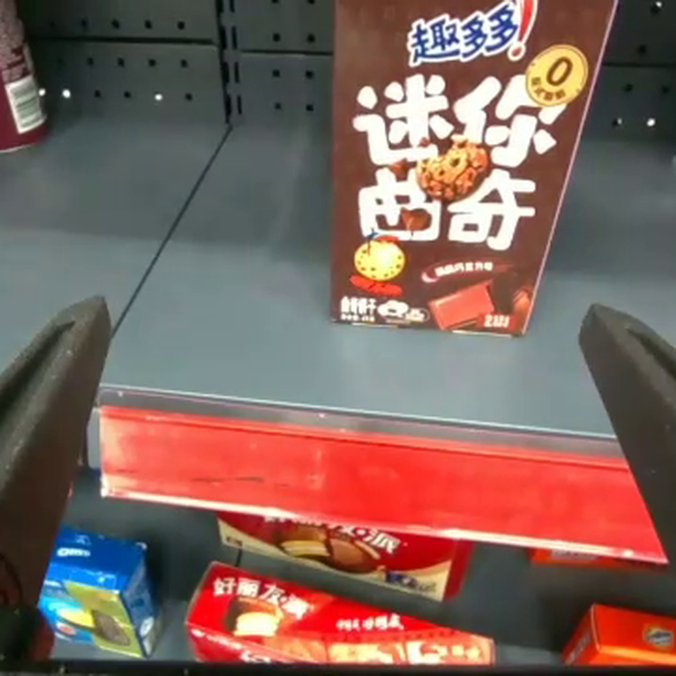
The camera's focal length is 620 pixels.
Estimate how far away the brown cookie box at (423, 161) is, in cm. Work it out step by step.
Real size: about 8.3 cm
Opposite edges: (335, 159), (570, 167)
Size in the image = sqrt((570 - 335)^2 + (167 - 159)^2) = 235 px
Distance = focal length * real size / size in the image = 620 * 8.3 / 235 = 21.9 cm
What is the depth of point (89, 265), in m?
0.322
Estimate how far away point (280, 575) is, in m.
0.598
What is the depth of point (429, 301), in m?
0.265
